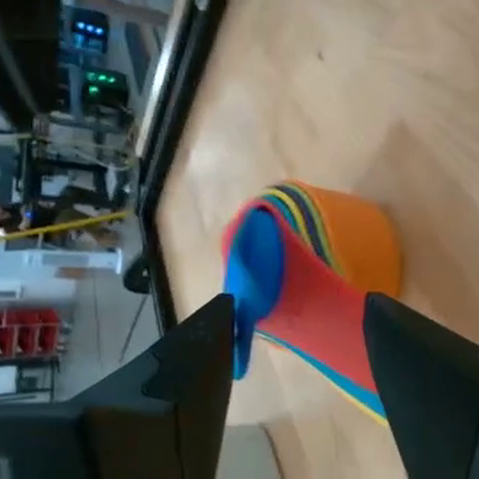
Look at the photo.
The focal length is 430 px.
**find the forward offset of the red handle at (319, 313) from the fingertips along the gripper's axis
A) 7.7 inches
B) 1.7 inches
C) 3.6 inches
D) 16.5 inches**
B

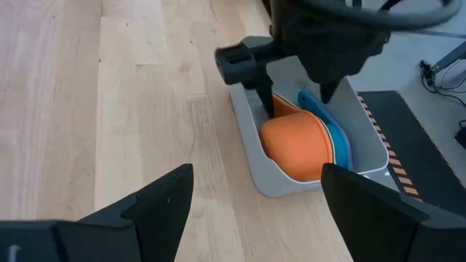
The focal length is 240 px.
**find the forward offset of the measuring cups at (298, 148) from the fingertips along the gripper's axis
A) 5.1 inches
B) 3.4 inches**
A

